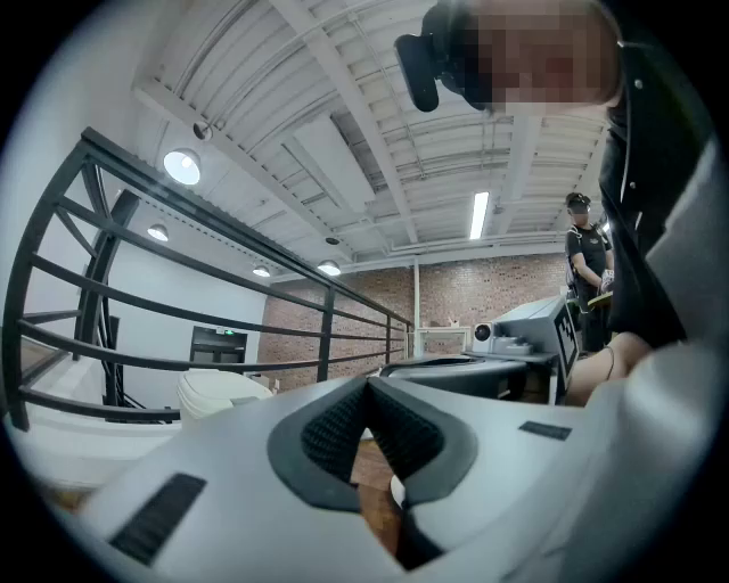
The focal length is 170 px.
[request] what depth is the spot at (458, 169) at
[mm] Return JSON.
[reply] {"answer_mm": 2470}
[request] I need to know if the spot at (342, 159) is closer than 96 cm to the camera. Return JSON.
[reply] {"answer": false}
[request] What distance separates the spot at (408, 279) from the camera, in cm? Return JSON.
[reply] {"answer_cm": 473.5}
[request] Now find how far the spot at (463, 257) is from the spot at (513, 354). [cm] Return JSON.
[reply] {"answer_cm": 476.2}
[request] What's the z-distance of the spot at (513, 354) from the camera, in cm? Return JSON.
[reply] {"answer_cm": 10.8}
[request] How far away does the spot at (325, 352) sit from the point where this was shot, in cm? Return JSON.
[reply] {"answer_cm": 128.8}
